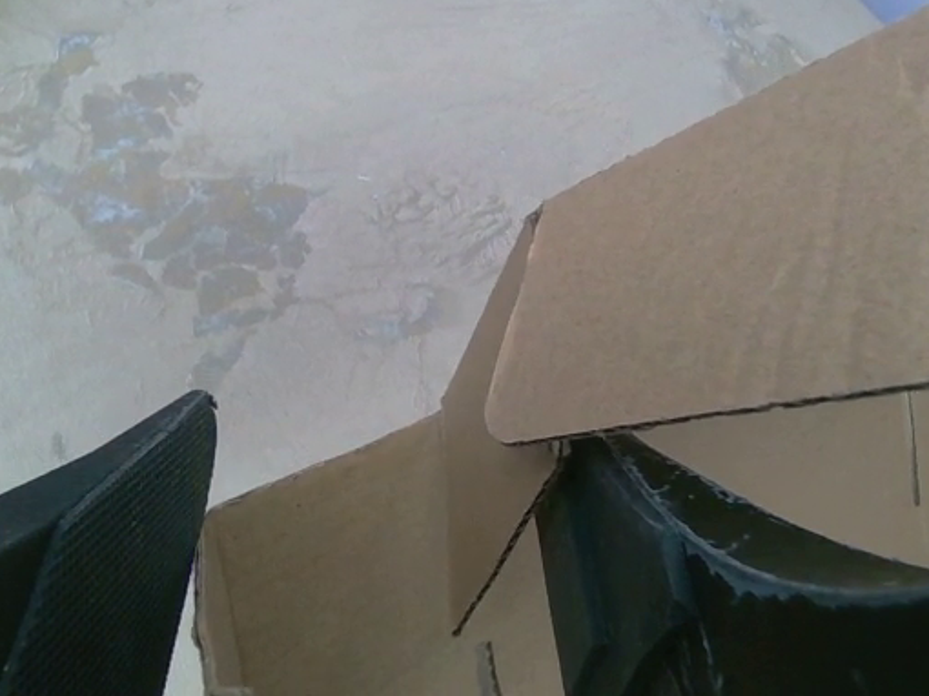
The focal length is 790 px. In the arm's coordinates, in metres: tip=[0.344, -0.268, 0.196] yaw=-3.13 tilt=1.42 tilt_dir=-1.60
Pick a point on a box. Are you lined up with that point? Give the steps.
Box: pixel (853, 294)
Spot straight below the gripper: (286, 582)
Gap right in the picture ≈ 0.039 m
Gap up in the picture ≈ -0.015 m (as if seen from straight overhead; perspective puts the point's pixel above the landing spot)
Picture right, in the arm's axes = (cos(yaw), sin(yaw)) = (cos(-3.13), sin(-3.13)) = (-1.000, -0.012)
Picture up, in the arm's axes = (-sin(yaw), cos(yaw)) = (0.012, -1.000)
Move = gap right × picture right + gap up × picture up = 0.039 × (-1.000, -0.012) + (-0.015) × (0.012, -1.000) = (-0.039, 0.015) m
Goal = tip + move = (0.344, -0.268) + (-0.039, 0.015) = (0.305, -0.253) m
Distance to move = √((-0.039)² + 0.015²) = 0.042 m
Lined up (within 0.02 m)? 0.042 ≥ 0.02, so no
